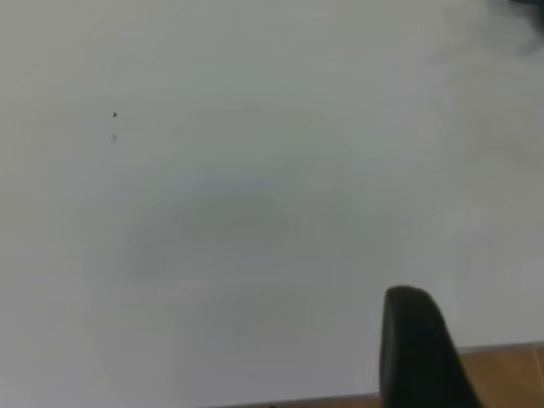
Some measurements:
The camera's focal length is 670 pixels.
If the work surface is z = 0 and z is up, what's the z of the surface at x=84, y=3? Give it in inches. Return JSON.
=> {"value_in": 0.0}
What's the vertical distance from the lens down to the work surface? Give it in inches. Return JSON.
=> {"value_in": 18.4}
